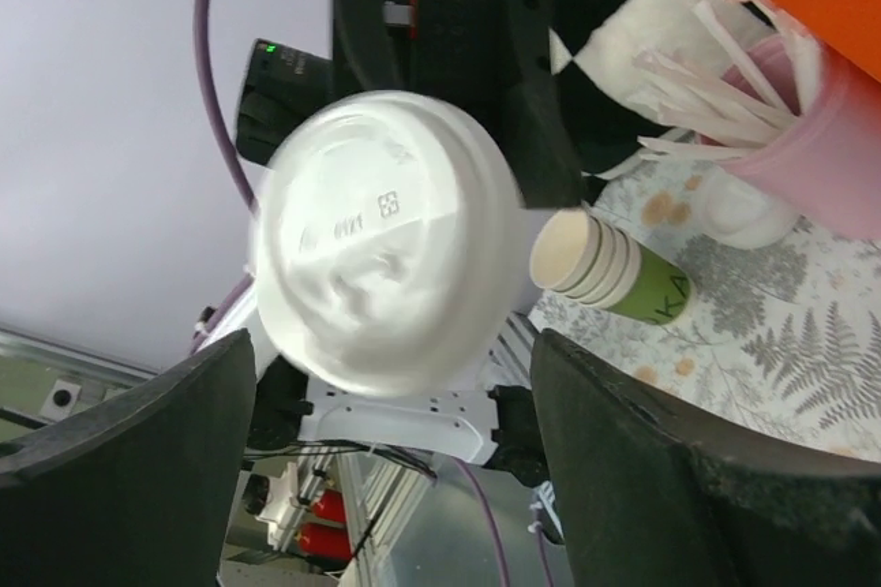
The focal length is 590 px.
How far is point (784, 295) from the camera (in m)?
0.530
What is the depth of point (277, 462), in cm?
161.2
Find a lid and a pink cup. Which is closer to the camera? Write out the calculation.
Lid: at (745, 219), depth ≈ 54.2 cm
Pink cup: at (861, 164), depth ≈ 42.3 cm
Depths: 42.3 < 54.2
Closer to the camera: pink cup
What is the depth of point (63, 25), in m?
0.693
